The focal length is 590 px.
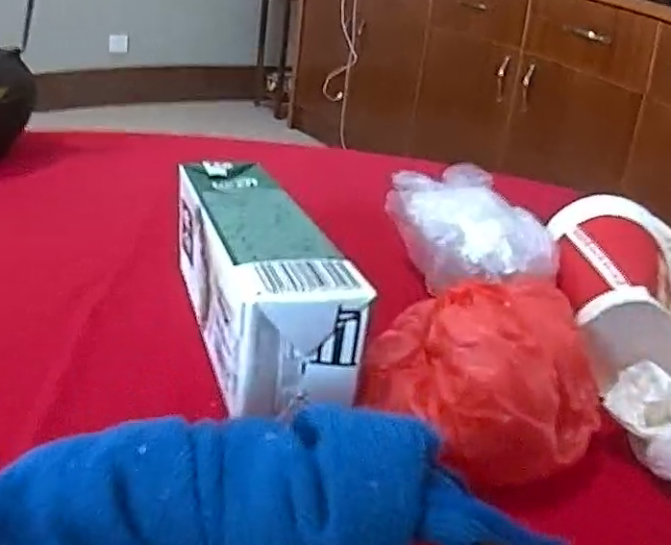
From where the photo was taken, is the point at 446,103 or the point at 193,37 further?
the point at 193,37

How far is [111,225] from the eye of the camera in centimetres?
31.1

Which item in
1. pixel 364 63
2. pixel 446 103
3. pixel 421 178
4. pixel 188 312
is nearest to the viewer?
pixel 188 312

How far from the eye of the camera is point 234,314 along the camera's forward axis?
0.540 feet

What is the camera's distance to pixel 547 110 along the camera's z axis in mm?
1367

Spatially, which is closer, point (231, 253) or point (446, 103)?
point (231, 253)

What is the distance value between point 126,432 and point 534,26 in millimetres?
1507

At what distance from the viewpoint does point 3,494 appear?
0.106m

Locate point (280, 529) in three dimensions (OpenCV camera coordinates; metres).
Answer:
(-0.010, 0.049, 0.105)

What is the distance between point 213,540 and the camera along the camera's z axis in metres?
0.105

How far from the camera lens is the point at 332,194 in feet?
1.318

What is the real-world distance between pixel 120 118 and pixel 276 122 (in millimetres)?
664

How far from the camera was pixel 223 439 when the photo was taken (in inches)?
4.64

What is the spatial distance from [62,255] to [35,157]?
0.613ft

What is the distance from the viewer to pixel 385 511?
107 mm

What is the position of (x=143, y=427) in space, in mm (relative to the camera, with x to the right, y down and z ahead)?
(-41, 33, 118)

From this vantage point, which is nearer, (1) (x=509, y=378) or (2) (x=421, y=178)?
(1) (x=509, y=378)

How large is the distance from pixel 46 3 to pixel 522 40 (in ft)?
6.244

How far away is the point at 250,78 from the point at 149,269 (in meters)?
2.708

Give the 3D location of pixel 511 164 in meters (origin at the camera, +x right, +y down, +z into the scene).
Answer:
(0.469, -0.292, 1.492)

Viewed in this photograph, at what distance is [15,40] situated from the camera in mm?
2129

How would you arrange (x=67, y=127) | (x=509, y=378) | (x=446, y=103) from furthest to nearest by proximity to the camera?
(x=67, y=127) > (x=446, y=103) > (x=509, y=378)

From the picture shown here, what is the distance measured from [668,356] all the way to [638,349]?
0.015 m
